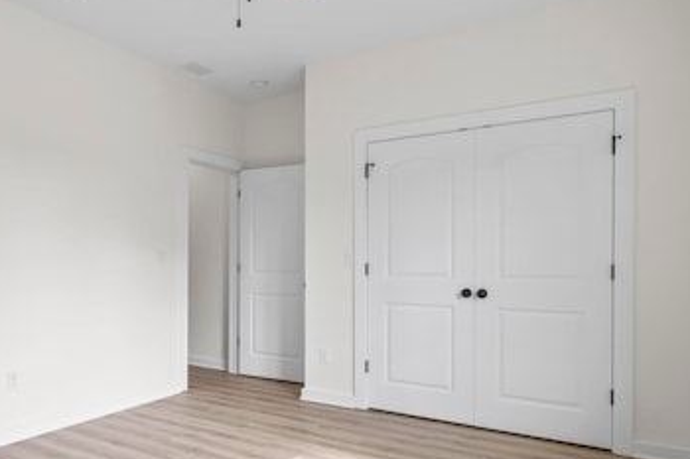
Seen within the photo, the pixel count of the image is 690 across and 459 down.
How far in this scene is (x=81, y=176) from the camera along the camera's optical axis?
372 cm

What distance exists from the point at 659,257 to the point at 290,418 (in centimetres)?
259

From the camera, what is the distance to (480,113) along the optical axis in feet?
13.6

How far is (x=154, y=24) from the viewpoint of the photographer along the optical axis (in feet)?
12.3

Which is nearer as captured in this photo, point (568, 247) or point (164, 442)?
point (164, 442)

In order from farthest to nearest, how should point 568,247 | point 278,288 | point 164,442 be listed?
point 278,288
point 568,247
point 164,442

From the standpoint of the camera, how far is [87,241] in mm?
3761

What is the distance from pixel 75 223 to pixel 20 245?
1.59 feet

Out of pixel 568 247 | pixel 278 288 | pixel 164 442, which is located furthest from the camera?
pixel 278 288

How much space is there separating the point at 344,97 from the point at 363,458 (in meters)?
2.79

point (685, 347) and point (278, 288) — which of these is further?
point (278, 288)

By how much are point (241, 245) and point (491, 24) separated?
9.74 feet

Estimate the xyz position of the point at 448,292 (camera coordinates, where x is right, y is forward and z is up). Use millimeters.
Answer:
(706, 4209, -475)

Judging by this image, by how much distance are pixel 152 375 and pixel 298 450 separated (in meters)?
1.66

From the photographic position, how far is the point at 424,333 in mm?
4272

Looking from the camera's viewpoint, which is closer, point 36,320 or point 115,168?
point 36,320

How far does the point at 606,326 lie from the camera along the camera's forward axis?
3786 millimetres

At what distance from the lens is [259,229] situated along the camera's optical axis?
5471 mm

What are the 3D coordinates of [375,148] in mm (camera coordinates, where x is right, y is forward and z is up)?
(193, 4476, 635)

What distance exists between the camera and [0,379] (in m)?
3.06

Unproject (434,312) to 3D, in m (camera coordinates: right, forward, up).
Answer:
(0.62, 4.25, -0.63)

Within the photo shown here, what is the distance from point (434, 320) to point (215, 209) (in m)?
2.75

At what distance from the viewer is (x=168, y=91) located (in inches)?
182
